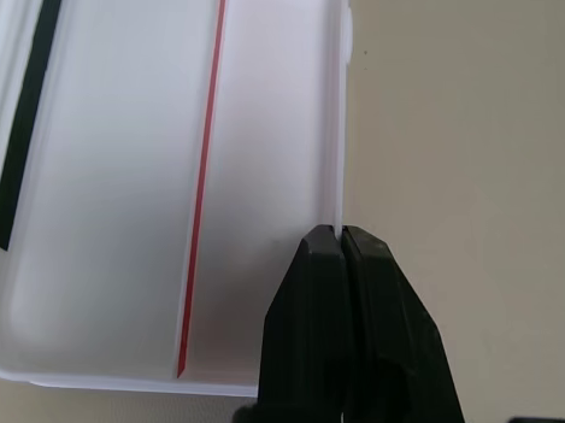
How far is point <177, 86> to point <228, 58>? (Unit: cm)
1.7 cm
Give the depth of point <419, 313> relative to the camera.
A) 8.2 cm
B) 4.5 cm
A) 8.2 cm
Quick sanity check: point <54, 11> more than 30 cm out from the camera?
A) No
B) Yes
A) No
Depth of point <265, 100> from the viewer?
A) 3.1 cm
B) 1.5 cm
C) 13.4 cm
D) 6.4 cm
C) 13.4 cm
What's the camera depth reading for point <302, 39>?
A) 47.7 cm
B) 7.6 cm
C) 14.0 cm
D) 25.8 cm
C) 14.0 cm
